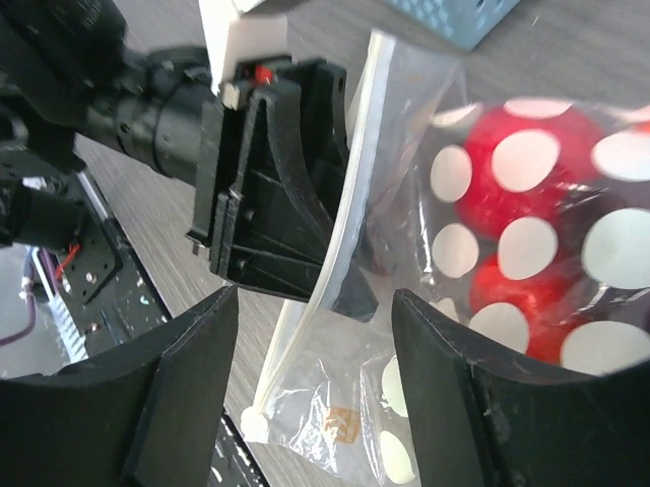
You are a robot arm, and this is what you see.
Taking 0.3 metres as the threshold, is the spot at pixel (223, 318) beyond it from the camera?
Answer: no
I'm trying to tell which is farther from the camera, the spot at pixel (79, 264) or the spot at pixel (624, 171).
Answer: the spot at pixel (79, 264)
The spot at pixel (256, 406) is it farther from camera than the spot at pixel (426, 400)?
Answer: yes
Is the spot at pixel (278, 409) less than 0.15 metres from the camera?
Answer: no
